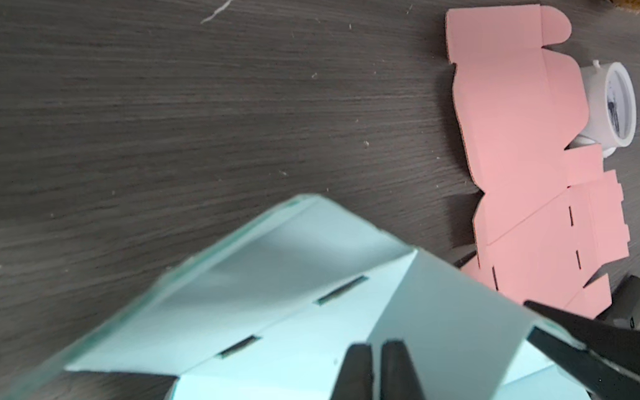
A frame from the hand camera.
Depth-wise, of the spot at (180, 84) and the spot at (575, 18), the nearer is the spot at (180, 84).
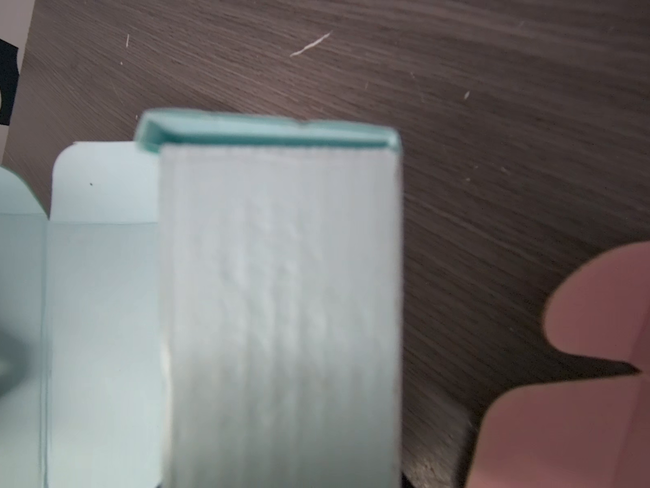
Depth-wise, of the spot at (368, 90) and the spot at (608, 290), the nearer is the spot at (608, 290).
